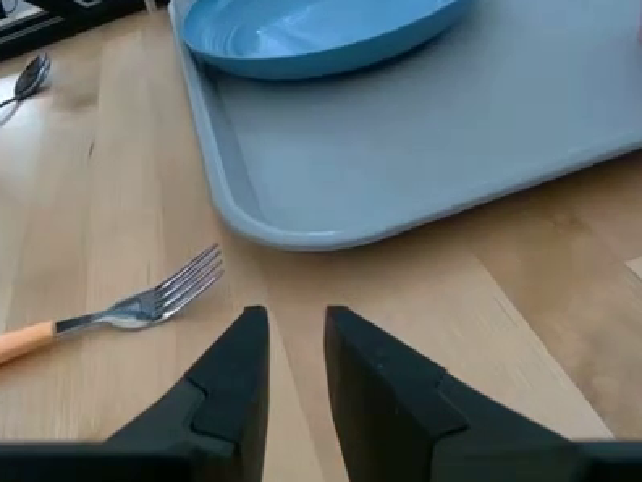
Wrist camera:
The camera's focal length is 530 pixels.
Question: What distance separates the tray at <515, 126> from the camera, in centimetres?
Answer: 30.6 centimetres

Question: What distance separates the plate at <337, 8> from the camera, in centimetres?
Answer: 46.1 centimetres

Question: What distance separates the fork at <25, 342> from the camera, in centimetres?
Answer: 24.5 centimetres

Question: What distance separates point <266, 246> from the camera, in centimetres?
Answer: 27.6 centimetres

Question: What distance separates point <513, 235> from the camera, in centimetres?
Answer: 25.2 centimetres

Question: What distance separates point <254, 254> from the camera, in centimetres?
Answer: 27.4 centimetres

